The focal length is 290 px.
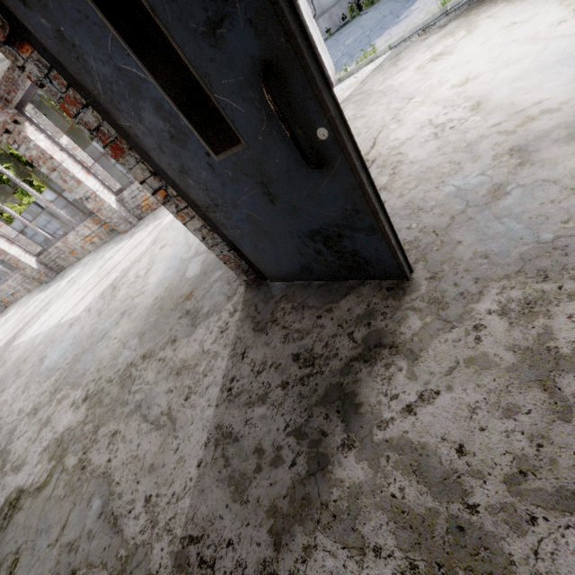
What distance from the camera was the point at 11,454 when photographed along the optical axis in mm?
3285

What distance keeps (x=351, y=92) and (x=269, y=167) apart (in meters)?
3.77

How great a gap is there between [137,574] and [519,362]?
7.15ft

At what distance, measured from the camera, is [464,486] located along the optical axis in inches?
41.3

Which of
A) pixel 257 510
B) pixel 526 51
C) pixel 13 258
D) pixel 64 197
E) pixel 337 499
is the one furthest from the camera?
pixel 64 197

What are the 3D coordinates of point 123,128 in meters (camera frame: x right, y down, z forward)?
(-0.95, -0.92, 1.66)

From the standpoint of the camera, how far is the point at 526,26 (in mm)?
2688

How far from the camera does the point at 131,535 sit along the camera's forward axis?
1721 mm

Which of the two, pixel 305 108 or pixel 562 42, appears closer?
pixel 305 108

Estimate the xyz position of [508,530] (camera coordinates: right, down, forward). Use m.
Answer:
(0.71, 0.79, 0.93)

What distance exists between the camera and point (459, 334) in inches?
54.1

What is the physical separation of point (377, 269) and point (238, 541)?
1582mm

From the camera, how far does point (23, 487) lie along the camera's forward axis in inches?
107

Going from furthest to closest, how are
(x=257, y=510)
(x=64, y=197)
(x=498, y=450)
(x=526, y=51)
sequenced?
1. (x=64, y=197)
2. (x=526, y=51)
3. (x=257, y=510)
4. (x=498, y=450)

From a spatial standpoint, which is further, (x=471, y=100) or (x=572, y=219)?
(x=471, y=100)

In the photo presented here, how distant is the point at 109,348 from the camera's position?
11.7 ft

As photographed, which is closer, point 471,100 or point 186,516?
point 186,516

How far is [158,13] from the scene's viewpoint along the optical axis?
1.04 meters

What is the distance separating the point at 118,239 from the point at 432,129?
738 cm

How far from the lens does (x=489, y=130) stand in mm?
2115

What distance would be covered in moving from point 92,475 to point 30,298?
9992 millimetres

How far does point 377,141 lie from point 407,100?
27.1 inches

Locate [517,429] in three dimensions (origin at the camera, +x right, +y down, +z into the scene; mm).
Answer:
(851, 522, 1062)
